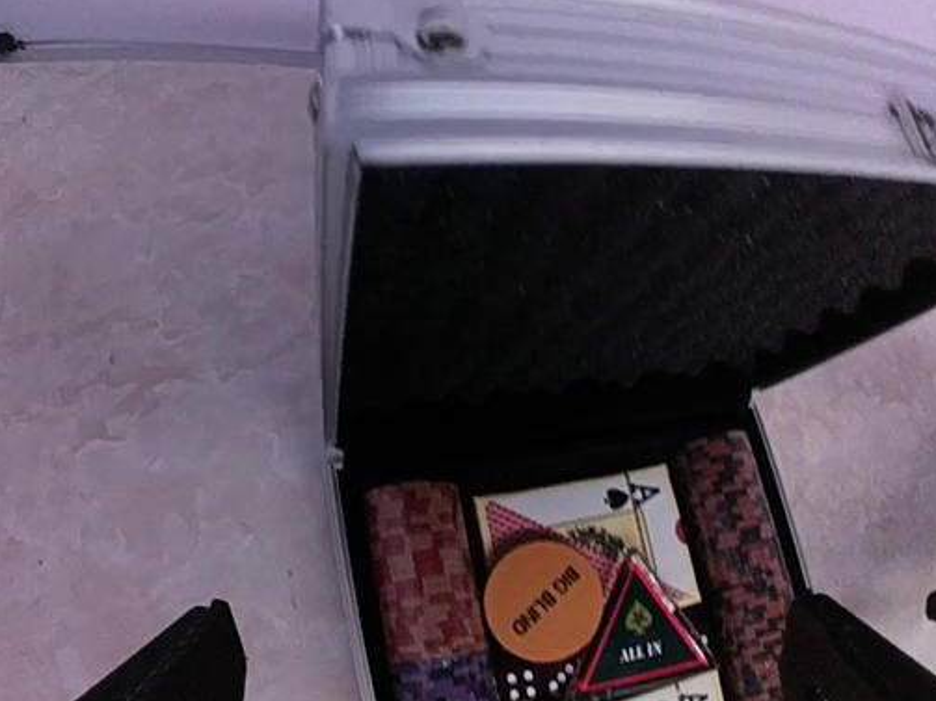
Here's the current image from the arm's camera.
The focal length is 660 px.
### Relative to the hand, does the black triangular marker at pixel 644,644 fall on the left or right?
To line up with the black triangular marker at pixel 644,644, the gripper must shift right.

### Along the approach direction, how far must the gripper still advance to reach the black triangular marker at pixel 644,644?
In the pointing direction, the distance still to close between the jaws and the black triangular marker at pixel 644,644 is 9.9 centimeters.

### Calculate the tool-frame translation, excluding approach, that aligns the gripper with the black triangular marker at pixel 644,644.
To center the black triangular marker at pixel 644,644 on the tool axis, the gripper moves 5.9 centimeters to the right and 14.0 centimeters down.

